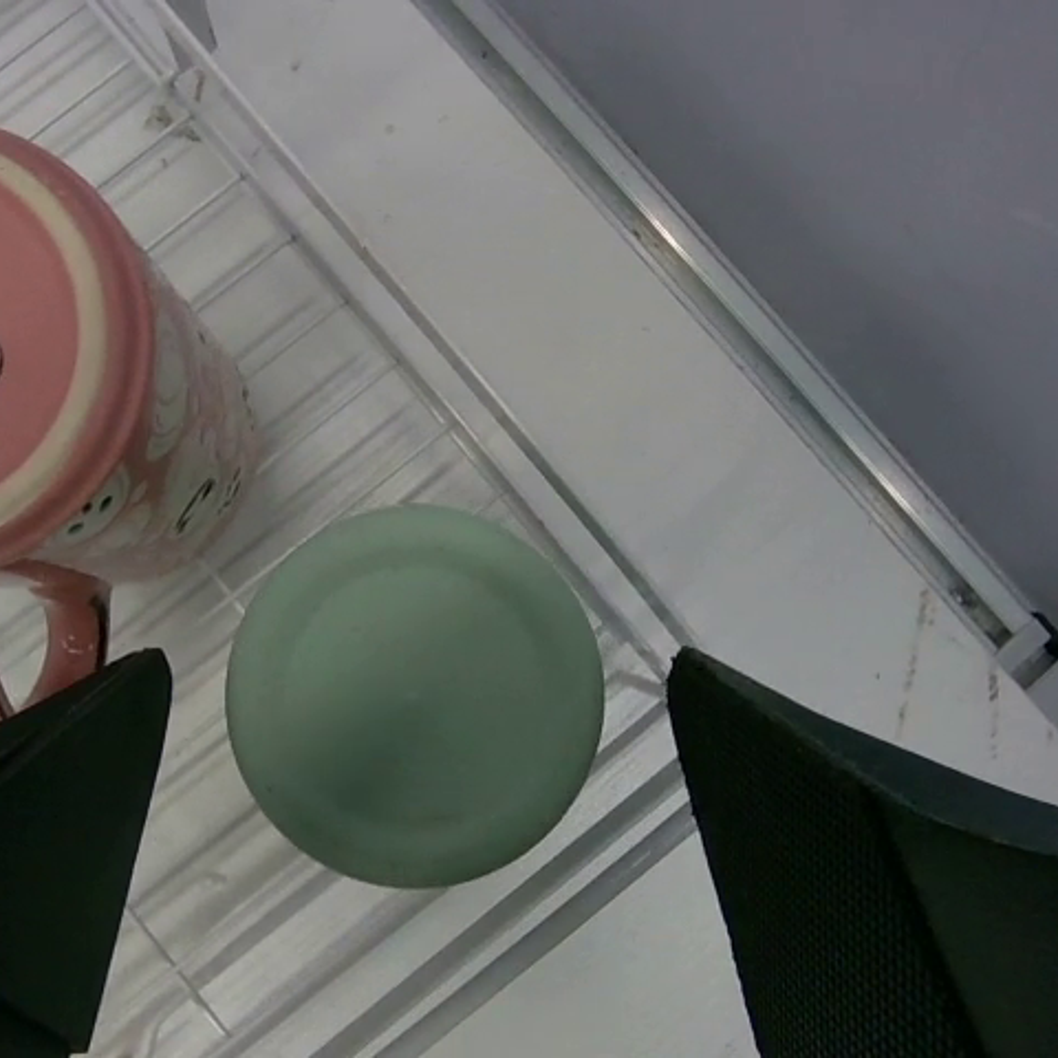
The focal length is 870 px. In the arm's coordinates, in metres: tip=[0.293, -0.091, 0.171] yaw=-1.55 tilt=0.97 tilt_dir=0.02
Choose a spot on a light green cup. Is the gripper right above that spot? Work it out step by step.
Light green cup: at (415, 673)
Where the gripper would land: (412, 646)
Gap right in the picture ≈ 0.001 m
Gap up in the picture ≈ -0.004 m
Picture right, in the arm's axes = (cos(yaw), sin(yaw)) = (cos(-1.55), sin(-1.55)) = (0.021, -1.000)
Picture up, in the arm's axes = (-sin(yaw), cos(yaw)) = (1.000, 0.021)
Move = gap right × picture right + gap up × picture up = 0.001 × (0.021, -1.000) + (-0.004) × (1.000, 0.021) = (-0.004, -0.001) m
Goal = tip + move = (0.293, -0.091) + (-0.004, -0.001) = (0.289, -0.092) m
Length of the move = √((-0.004)² + (-0.001)²) = 0.004 m
Lined up (within 0.02 m)? 0.004 < 0.02, so yes
